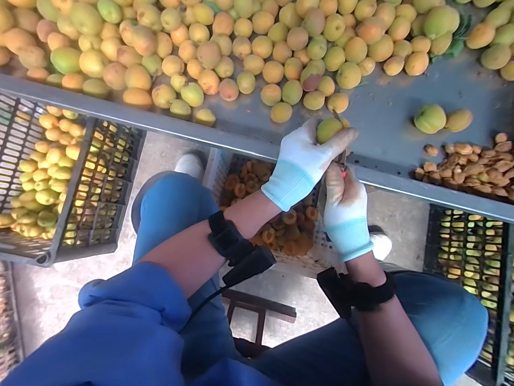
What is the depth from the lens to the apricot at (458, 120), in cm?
44.1
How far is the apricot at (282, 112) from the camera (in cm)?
44.7
